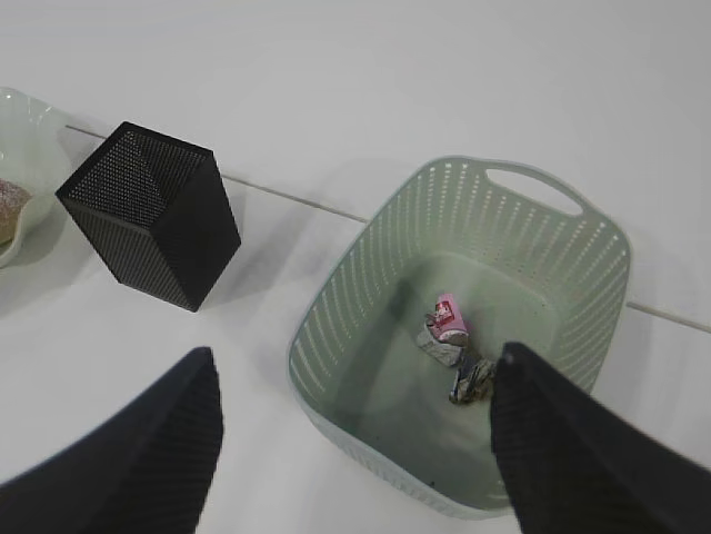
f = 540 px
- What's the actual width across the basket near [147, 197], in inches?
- 4.8in
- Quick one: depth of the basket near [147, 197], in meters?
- 0.429m
